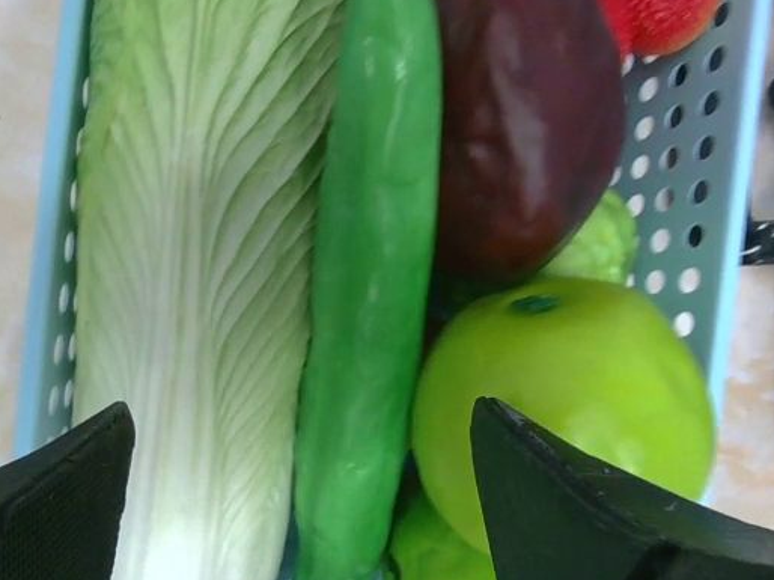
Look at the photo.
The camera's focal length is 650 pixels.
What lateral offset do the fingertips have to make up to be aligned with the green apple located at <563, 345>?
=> 62 mm to the right
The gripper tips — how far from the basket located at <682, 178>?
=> 166 mm
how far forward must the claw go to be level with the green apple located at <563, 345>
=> 16 mm
